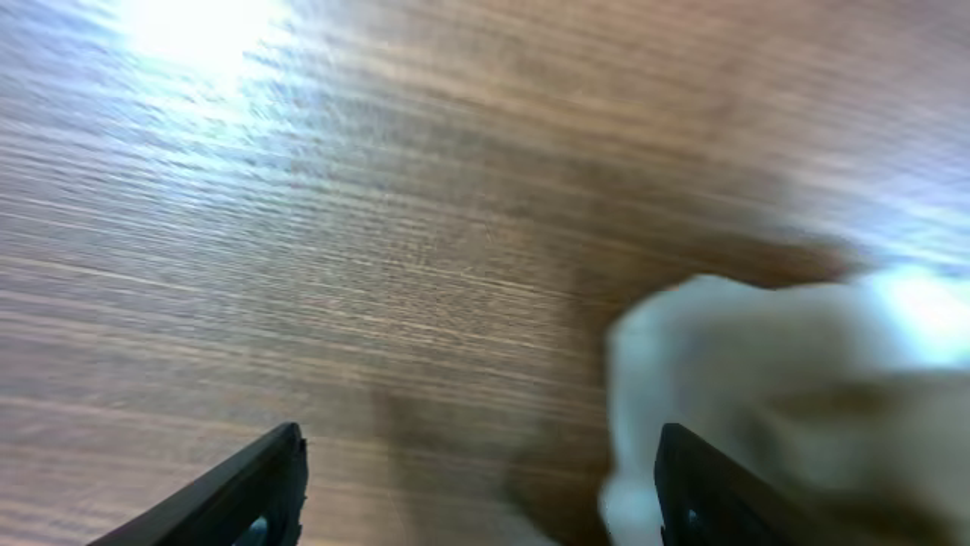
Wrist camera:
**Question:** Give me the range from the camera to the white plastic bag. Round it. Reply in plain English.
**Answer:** The distance from the camera to the white plastic bag is 5 inches.

